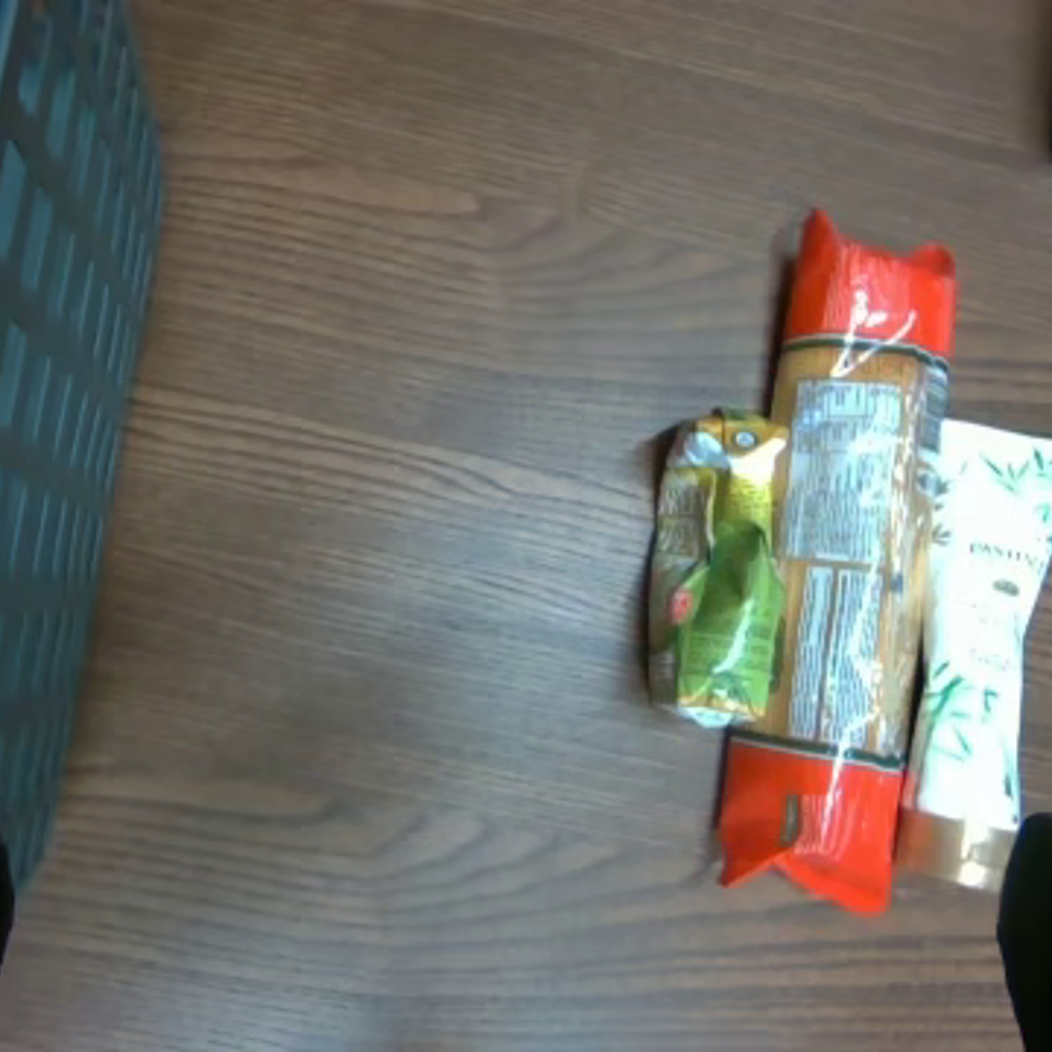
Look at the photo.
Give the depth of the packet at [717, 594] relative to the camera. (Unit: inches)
The photo places the packet at [717, 594] at a depth of 15.4 inches.
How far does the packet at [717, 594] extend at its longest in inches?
In the real world, the longest dimension of the packet at [717, 594] is about 5.1 inches.
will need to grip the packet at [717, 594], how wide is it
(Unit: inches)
The real-world width of the packet at [717, 594] is close to 2.1 inches.
